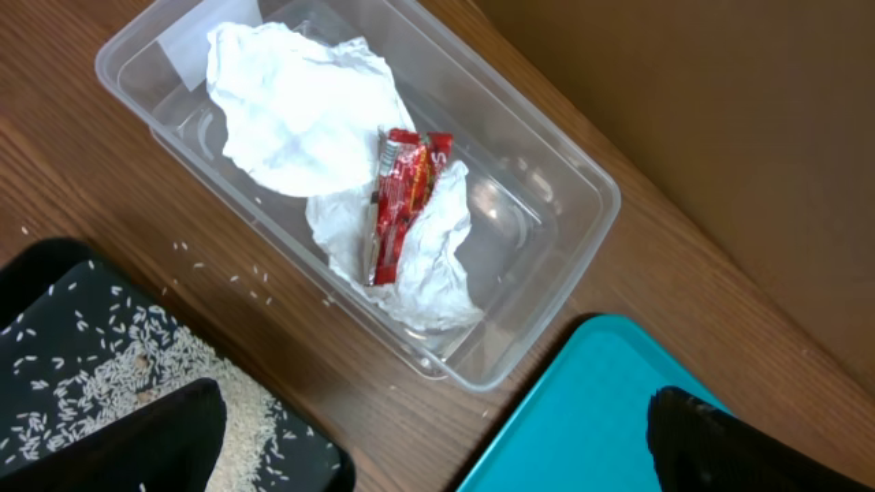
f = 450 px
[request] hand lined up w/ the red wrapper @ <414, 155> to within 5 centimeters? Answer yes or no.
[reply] Yes.
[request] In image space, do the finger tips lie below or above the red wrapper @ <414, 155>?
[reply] The finger tips appear below the red wrapper @ <414, 155> in the photo.
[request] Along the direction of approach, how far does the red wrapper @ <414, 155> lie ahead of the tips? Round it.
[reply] I'd say 29 centimeters.
